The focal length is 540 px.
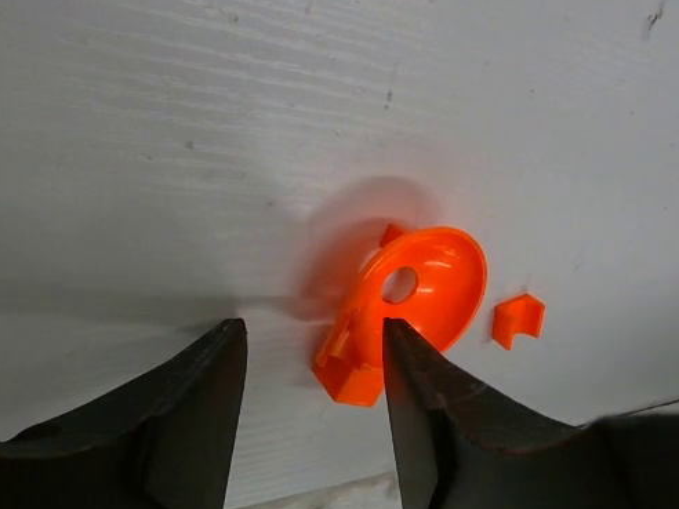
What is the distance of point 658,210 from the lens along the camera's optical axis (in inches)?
8.76

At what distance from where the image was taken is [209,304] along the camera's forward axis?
0.142 metres

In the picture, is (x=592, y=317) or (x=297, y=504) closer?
(x=297, y=504)

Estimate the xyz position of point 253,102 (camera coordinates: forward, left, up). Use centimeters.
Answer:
(12.4, 2.0, 3.5)

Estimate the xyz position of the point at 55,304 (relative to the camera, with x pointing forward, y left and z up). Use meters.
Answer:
(0.122, 0.065, -0.011)

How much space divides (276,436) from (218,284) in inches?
2.51

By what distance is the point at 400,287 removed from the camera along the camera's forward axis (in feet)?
0.544

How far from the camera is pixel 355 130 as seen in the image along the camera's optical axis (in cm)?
14.0

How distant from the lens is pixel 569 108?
0.172 m

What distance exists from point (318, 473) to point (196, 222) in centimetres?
11.2

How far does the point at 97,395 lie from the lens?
0.450 feet

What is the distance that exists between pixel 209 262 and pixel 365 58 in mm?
63

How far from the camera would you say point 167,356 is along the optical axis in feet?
0.468

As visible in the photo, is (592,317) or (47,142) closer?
(47,142)

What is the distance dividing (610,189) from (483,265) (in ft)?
0.251

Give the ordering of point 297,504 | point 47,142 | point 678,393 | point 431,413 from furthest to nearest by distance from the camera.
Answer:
1. point 678,393
2. point 297,504
3. point 47,142
4. point 431,413

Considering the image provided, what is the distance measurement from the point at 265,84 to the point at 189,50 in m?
0.018

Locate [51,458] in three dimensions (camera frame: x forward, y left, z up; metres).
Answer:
(0.049, 0.027, -0.019)

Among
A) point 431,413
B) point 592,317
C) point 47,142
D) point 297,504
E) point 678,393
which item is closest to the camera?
point 431,413

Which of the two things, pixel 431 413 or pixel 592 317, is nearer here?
pixel 431 413

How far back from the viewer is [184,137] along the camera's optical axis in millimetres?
120

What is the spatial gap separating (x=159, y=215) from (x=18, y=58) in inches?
1.63

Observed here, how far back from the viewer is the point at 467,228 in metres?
0.175
